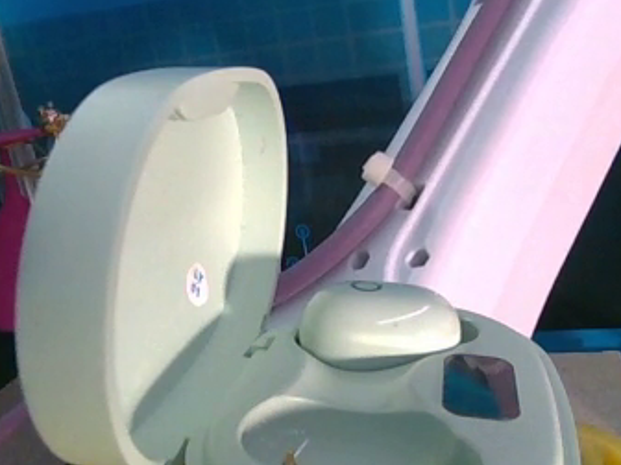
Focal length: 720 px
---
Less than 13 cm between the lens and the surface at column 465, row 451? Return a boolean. True
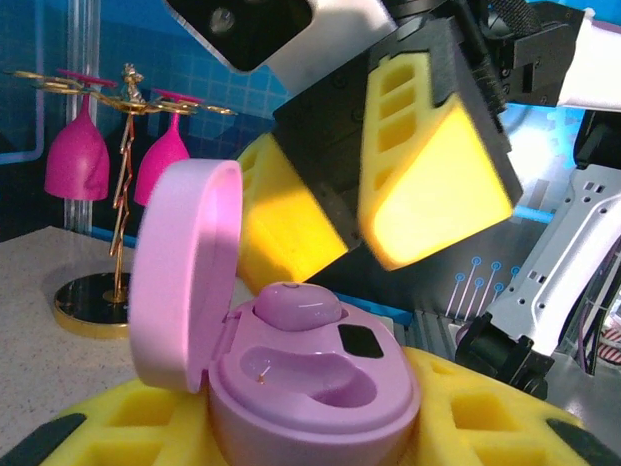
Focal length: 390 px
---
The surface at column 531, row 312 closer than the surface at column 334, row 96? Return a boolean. False
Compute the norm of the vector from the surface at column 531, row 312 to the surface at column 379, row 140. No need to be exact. 37 cm
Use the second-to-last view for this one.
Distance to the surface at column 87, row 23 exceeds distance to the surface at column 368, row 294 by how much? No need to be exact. 73 cm
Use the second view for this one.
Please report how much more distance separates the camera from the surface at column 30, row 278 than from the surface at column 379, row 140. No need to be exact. 49 cm
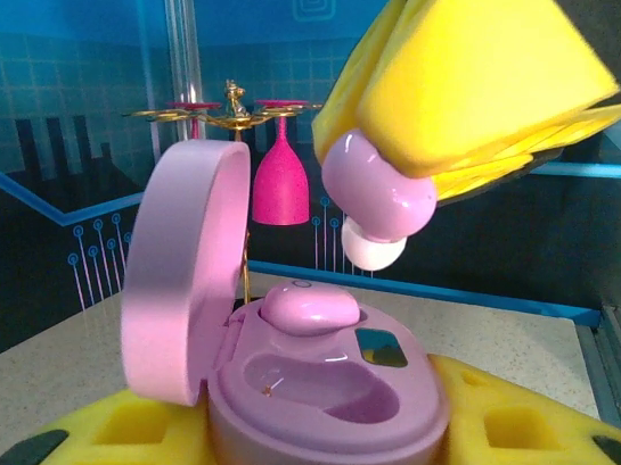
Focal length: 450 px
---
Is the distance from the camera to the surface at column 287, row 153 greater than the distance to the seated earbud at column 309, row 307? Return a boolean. True
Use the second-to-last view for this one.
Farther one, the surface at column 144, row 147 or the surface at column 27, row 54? The surface at column 144, row 147
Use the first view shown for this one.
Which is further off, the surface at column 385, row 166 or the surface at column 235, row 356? The surface at column 385, row 166
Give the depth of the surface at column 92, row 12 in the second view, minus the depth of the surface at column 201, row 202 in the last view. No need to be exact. 65 cm
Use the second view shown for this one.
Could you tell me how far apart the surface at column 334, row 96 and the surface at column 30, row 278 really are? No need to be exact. 63 cm
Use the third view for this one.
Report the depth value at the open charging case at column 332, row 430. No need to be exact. 6 cm
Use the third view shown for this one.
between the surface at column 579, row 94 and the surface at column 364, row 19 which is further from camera The surface at column 364, row 19
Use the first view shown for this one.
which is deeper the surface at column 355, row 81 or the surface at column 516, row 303 The surface at column 355, row 81
